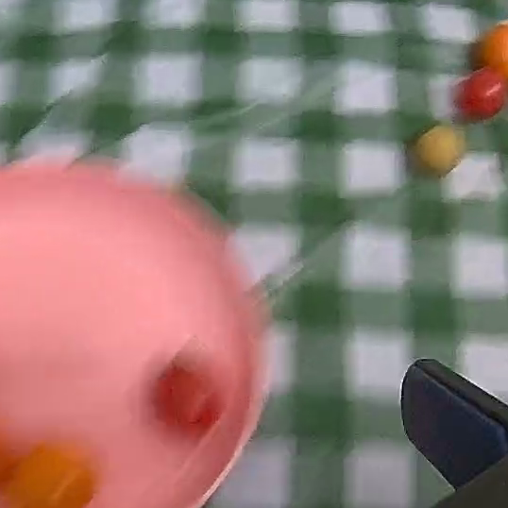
Starting at the small round red tomato-like fruit near (188, 400) in the picture, which direction, right or left, leads horizontally to the red tomato near (482, 93)?
=> right
Setting something down next to the small round red tomato-like fruit near (188, 400) but not between the red tomato near (482, 93) and the small round red tomato-like fruit near (188, 400), which side of the small round red tomato-like fruit near (188, 400) should it go, left or right?
=> left
If air were blown at the smooth round pink plate near (78, 278) from the photo's middle outward, which way would the smooth round pink plate near (78, 278) be pushed, left or right?
=> left
